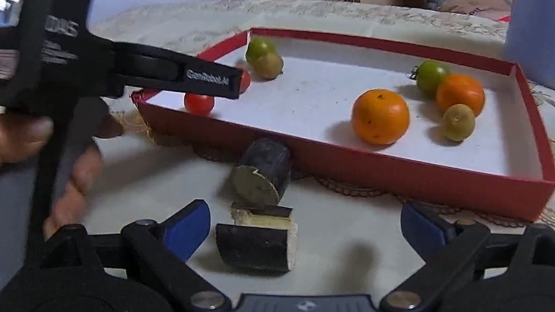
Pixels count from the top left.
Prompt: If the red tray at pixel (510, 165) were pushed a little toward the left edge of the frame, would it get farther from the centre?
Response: no

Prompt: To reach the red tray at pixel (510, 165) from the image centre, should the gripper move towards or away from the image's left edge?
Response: away from

